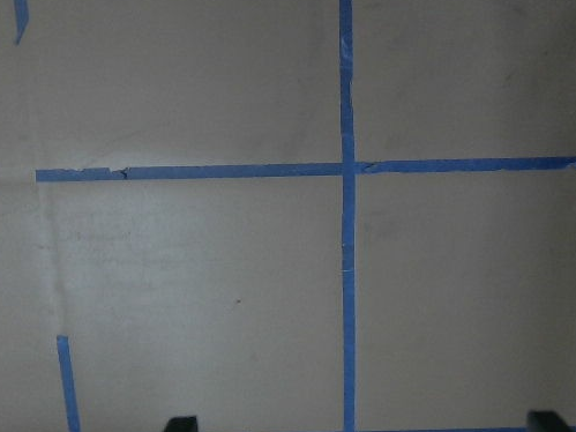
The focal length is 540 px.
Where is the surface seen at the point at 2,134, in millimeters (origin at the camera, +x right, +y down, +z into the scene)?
(-226, -64, 440)

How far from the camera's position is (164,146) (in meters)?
0.435

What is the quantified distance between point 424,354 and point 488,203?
0.142 m

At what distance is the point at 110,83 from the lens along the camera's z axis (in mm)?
427

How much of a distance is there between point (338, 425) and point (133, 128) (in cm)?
31.3

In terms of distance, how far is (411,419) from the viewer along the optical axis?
1.559ft

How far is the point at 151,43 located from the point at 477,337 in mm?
360

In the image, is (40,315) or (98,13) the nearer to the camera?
(98,13)

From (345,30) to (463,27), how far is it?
3.52 inches

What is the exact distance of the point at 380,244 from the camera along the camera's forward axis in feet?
1.454

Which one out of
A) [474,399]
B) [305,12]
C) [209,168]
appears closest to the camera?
[305,12]

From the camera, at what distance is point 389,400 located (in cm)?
47.2

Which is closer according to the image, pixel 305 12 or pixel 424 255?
pixel 305 12

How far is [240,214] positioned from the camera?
1.457 feet

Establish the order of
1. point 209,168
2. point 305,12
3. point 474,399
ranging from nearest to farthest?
1. point 305,12
2. point 209,168
3. point 474,399

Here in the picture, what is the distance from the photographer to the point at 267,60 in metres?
0.417

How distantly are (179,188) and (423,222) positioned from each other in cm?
20.1

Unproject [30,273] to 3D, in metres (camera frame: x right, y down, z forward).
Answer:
(-0.217, 0.049, 0.464)

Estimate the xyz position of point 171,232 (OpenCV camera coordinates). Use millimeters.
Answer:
(-96, 14, 450)

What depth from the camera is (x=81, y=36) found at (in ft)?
1.381

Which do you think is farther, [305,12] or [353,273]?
[353,273]

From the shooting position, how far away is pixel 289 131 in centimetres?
42.8

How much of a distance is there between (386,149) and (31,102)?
0.281 m
